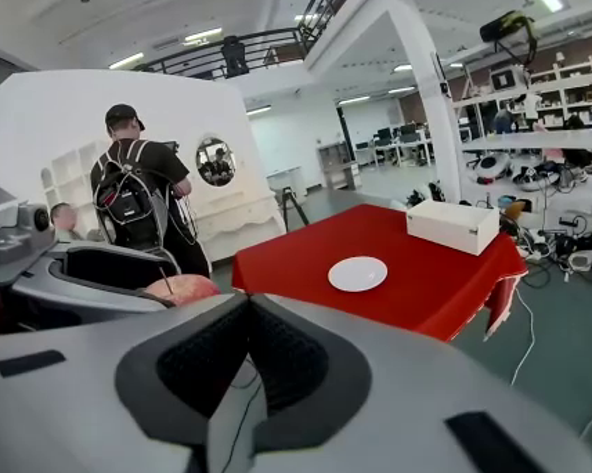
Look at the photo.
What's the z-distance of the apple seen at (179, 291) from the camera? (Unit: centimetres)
14 centimeters
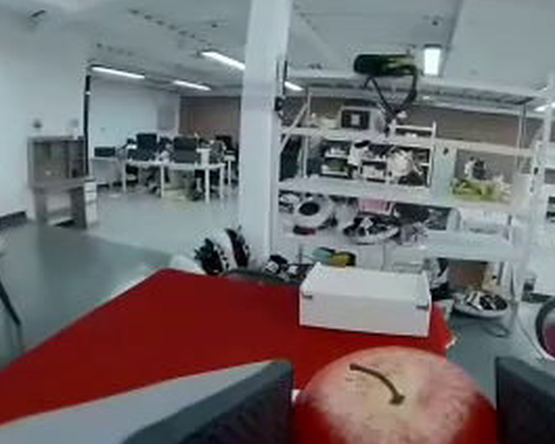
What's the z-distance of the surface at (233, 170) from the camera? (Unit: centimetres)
730 centimeters
